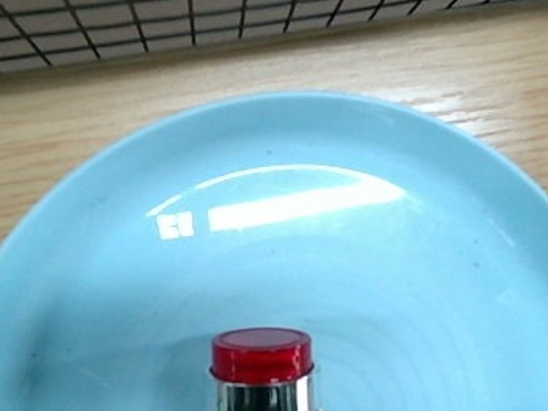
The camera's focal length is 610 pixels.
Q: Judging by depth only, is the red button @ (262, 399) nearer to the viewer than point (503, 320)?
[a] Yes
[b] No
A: [a] Yes
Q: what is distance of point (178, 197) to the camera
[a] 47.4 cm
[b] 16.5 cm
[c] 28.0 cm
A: [b] 16.5 cm
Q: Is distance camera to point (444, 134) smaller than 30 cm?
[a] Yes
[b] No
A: [a] Yes
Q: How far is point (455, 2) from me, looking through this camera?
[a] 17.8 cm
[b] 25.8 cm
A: [a] 17.8 cm
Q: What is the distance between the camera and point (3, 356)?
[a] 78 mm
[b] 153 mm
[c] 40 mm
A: [b] 153 mm
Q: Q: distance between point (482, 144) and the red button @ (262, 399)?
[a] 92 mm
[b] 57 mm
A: [a] 92 mm
